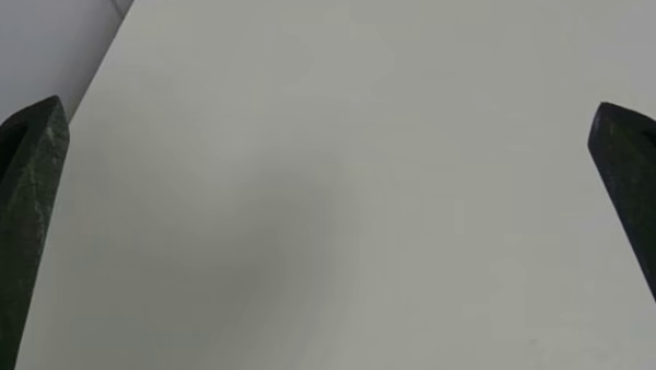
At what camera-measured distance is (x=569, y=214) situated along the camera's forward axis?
0.973ft

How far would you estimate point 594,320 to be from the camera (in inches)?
11.05

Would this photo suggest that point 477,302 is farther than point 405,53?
No

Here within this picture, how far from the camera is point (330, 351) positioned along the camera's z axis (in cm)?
28.5

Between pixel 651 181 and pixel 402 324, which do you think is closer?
pixel 651 181

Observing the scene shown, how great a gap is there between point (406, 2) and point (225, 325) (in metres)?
0.174

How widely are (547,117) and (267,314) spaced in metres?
0.147

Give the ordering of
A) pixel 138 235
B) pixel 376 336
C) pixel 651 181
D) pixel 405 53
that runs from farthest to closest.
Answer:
pixel 405 53 > pixel 138 235 > pixel 376 336 > pixel 651 181

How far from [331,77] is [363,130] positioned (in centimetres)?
3.2

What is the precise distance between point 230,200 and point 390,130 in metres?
0.078

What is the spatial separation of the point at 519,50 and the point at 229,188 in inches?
5.78

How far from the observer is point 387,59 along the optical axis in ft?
1.085

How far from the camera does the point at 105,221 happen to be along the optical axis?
314 millimetres

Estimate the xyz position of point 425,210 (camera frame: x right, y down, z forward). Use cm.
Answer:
(4.1, 1.0, 30.3)

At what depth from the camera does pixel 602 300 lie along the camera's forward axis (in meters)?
0.283

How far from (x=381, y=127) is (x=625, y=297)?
0.120 metres

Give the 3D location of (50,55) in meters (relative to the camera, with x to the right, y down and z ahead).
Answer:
(-0.133, -0.062, 0.327)

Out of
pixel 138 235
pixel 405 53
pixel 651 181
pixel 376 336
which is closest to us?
pixel 651 181

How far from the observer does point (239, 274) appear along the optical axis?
11.80 inches

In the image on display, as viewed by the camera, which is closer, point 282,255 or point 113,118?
point 282,255

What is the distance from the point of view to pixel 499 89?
1.051 feet

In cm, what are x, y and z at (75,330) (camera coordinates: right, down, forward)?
(-10.7, 6.1, 29.6)

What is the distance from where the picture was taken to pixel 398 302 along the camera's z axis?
289mm
